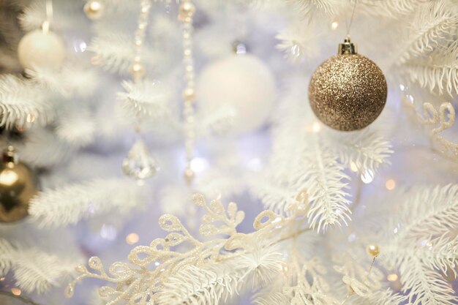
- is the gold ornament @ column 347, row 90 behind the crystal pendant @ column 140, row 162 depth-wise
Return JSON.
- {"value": false}
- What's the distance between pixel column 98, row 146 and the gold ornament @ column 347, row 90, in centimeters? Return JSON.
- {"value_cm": 29.6}
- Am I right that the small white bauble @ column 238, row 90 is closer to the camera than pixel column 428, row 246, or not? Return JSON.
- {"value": false}
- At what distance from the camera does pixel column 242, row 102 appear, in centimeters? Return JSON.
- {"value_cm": 63.5}
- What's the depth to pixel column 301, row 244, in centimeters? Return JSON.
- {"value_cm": 52.6}
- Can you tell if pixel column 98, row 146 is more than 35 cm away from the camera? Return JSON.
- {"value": true}
